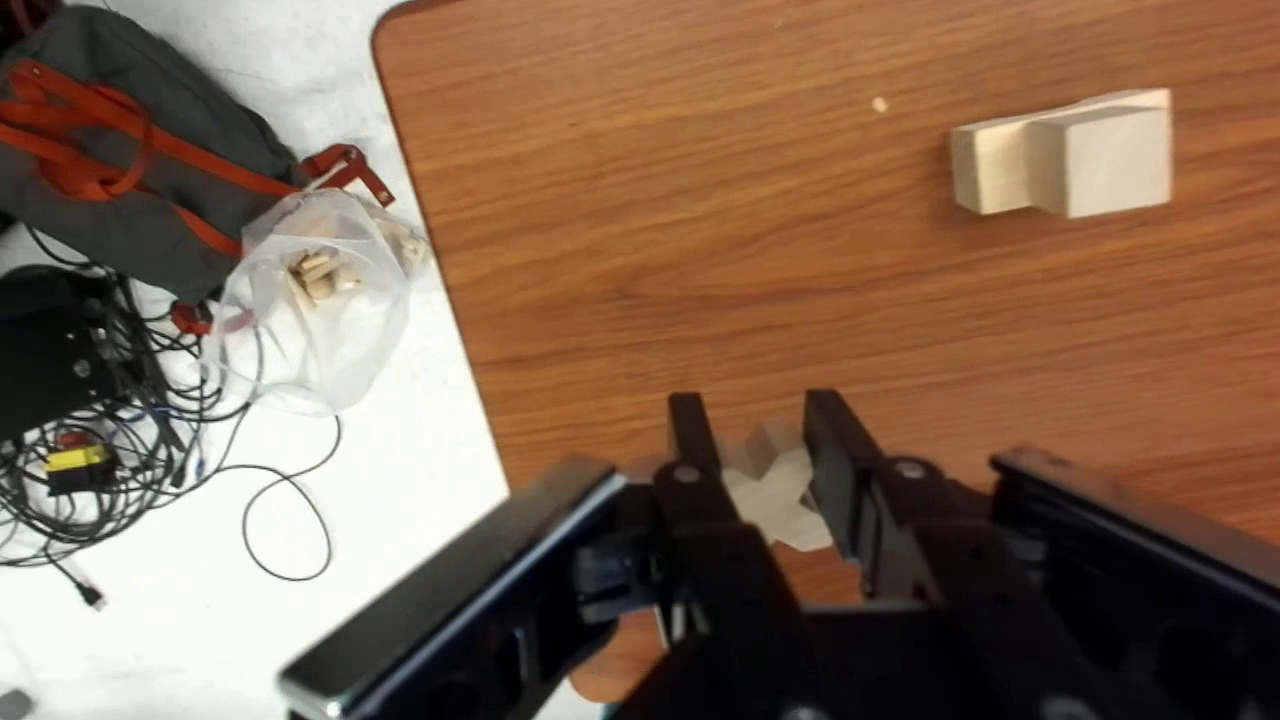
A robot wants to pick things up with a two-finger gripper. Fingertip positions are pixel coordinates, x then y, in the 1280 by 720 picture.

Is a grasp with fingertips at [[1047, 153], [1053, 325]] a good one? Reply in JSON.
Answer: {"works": false, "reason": "finger_hits_object"}

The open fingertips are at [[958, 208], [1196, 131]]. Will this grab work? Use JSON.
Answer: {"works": true}

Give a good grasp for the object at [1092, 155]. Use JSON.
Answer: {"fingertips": [[1045, 82], [1048, 238]]}

